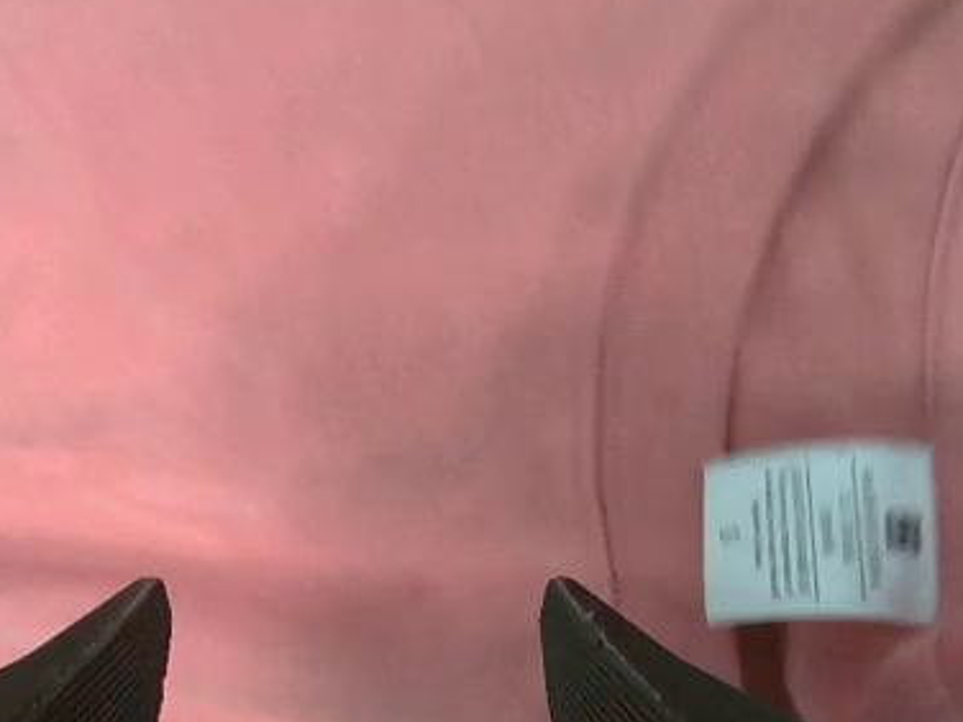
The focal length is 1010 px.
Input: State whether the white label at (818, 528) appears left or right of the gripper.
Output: right
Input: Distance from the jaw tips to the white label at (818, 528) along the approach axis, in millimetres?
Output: 16
